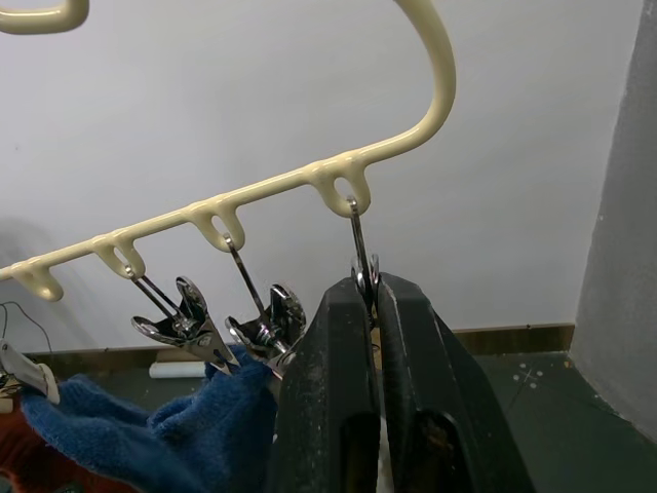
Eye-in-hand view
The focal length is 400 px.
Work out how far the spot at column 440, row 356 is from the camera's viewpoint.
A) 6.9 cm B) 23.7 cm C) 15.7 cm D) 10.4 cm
A
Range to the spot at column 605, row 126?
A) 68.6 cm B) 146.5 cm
A
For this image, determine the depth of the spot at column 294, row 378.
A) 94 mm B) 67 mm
B
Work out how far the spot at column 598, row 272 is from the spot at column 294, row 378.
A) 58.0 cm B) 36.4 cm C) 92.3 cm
C
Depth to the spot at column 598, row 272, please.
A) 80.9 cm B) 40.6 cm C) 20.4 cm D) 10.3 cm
A
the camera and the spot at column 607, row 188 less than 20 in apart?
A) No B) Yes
A
